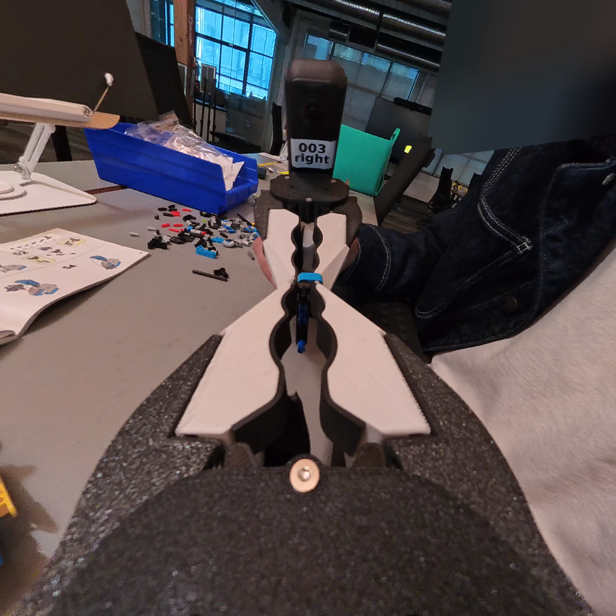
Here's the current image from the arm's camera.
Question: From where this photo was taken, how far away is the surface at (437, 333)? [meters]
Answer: The depth is 0.371 meters.

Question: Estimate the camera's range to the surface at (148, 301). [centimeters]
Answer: I'd estimate 28.8 centimeters.

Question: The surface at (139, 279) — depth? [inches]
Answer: Maybe 12.5 inches.

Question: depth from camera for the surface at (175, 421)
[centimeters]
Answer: Maybe 6.5 centimeters.

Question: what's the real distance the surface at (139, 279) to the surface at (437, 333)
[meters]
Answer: It's about 0.403 meters.

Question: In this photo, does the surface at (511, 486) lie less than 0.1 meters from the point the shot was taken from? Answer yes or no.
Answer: Yes.

